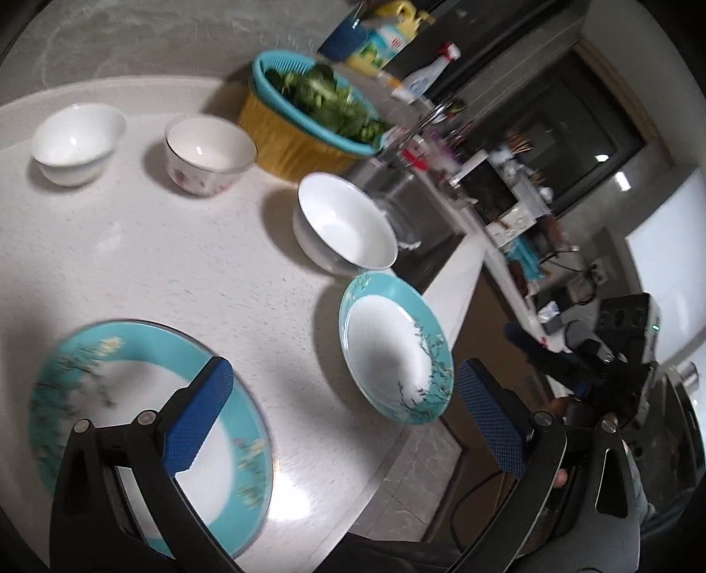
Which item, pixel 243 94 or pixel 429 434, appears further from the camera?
pixel 429 434

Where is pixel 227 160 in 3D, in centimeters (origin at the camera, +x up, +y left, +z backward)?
(18.8, 17.3, -34.2)

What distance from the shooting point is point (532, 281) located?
1624mm

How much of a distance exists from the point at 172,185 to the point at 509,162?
68.49 inches

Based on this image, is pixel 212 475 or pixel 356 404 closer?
pixel 212 475

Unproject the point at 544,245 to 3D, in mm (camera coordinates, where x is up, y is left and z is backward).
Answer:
(306, -1386, -1538)

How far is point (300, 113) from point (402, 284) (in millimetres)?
314

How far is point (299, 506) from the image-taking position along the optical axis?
204mm

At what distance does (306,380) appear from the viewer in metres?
0.290

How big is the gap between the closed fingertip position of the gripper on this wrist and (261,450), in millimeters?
152

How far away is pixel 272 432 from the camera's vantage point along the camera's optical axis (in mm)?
232

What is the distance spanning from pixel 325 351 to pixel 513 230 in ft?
4.996

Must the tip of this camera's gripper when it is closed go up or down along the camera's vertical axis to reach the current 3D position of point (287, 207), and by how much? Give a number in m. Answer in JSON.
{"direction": "up", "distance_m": 0.165}

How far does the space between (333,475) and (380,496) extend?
123.9 cm

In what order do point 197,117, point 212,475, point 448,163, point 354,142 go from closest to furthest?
point 212,475
point 197,117
point 354,142
point 448,163

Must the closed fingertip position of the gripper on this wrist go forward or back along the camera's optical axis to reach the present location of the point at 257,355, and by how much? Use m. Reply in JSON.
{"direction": "forward", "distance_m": 0.136}

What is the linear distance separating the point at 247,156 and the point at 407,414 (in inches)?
16.33

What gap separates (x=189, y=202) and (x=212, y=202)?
0.036 m

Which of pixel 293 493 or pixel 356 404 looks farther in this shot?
pixel 356 404

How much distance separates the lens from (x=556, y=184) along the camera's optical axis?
4.730 feet

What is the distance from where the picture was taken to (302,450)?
0.243 m

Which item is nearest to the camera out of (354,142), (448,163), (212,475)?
(212,475)

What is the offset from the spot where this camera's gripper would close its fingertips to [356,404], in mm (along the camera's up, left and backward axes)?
(-107, -12, -185)

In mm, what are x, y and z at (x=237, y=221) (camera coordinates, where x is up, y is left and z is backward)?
(89, 144, -334)

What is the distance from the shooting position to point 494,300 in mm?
1202

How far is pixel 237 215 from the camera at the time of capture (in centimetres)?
34.0

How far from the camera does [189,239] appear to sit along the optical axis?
27.1 centimetres
